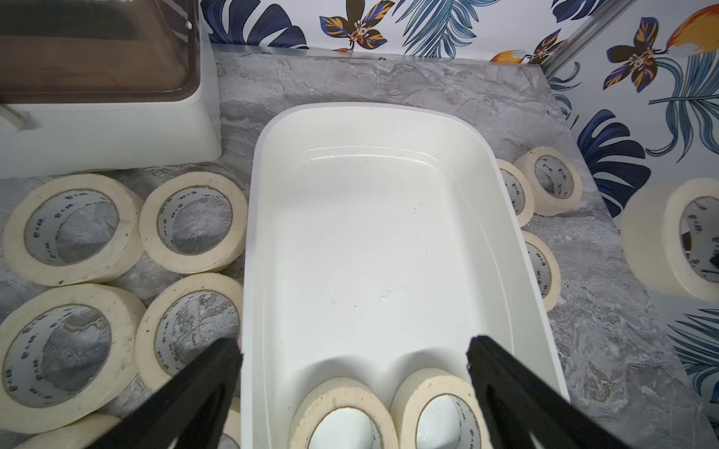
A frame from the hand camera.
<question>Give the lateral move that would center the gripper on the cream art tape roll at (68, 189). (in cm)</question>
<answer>31.6 to the left</answer>
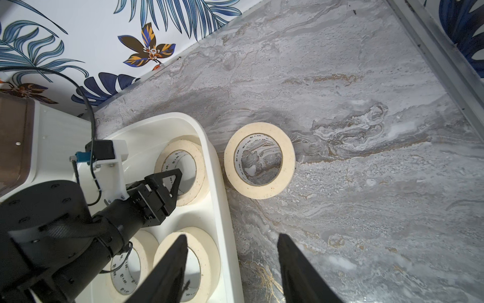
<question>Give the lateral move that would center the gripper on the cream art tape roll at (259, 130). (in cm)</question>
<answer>4.0 to the right</answer>
